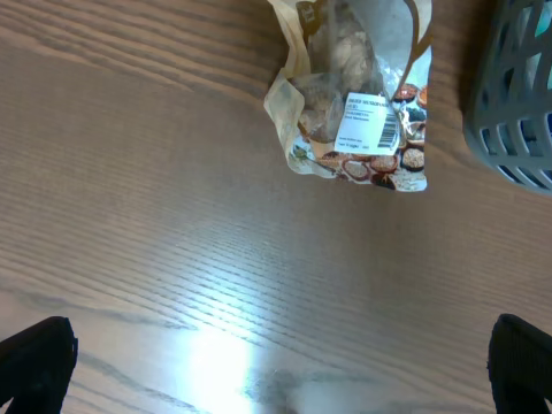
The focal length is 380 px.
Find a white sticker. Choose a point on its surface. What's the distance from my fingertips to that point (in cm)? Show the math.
Where the fingertips would meet: at (248, 338), depth: about 9.5 cm
White sticker: at (368, 133), depth: about 25.7 cm
Ahead = object depth - fingertip depth = 25.7 - 9.5 = 16.2 cm
Right of the fingertips: about 8.1 cm
Down from the fingertips: about -8.4 cm
Distance = sqrt(ahead^2 + right^2 + down^2) = sqrt(16.2^2 + 8.1^2 + (-8.4)^2) = 20.0 cm
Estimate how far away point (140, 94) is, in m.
0.288
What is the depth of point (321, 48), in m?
0.245
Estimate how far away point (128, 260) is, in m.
0.300
